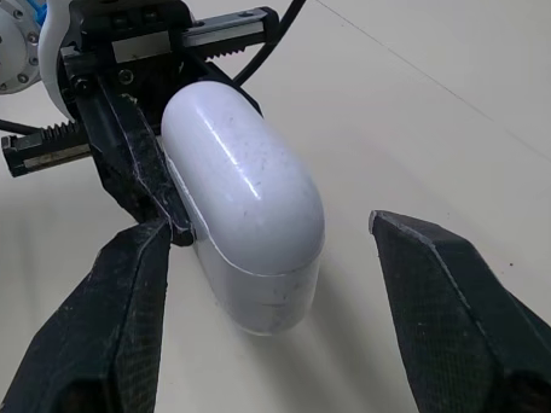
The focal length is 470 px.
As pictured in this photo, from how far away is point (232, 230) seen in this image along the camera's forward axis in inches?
3.40

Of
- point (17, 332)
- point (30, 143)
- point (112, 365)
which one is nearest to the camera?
point (112, 365)

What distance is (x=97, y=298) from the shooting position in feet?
0.22

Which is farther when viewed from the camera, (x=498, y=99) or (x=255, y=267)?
(x=498, y=99)

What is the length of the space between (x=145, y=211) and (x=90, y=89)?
2.23 inches

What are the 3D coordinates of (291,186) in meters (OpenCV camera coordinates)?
(0.003, -0.004, 0.088)

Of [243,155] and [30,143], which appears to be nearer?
[243,155]

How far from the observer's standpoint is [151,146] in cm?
12.5

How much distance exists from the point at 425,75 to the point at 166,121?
1.016ft

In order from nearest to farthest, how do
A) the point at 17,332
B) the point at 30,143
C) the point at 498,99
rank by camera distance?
the point at 30,143
the point at 17,332
the point at 498,99

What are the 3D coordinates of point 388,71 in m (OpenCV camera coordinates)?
(0.092, -0.110, 0.391)

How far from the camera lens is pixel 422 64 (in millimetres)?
393

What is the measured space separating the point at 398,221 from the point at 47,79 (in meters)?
0.14

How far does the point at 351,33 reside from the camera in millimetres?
441

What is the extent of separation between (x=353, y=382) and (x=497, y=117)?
0.709ft

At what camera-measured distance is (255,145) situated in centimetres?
9.4

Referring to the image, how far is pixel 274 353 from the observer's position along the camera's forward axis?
23.2 cm

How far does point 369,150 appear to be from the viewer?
1.068 feet

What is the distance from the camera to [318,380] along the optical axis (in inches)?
8.72

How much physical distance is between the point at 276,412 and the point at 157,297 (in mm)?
154

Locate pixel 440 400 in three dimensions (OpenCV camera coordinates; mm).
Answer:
(25, 29, 76)

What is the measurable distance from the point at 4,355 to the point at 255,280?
22.0cm

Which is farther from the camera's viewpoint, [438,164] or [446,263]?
[438,164]
